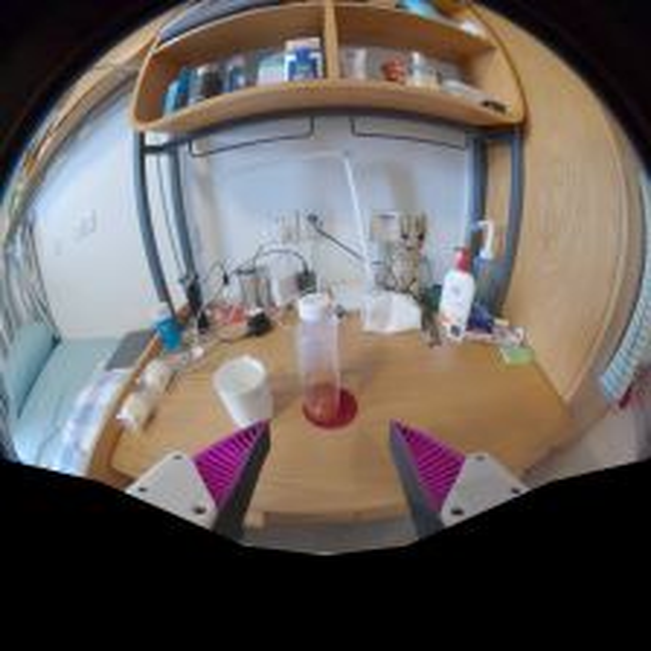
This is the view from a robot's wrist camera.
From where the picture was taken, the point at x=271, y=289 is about 601 mm away.
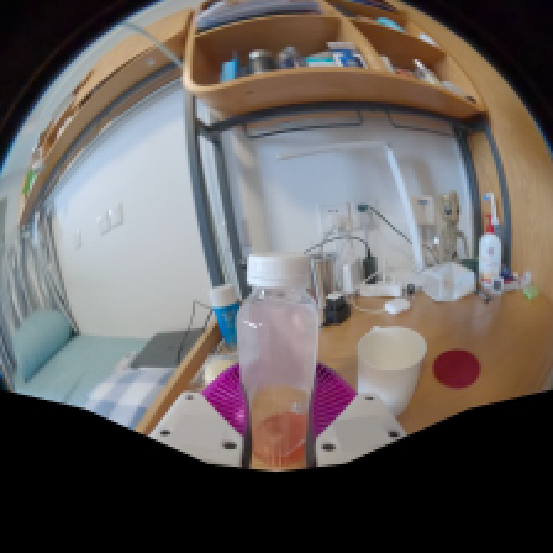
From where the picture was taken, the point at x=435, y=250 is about 481 mm away.
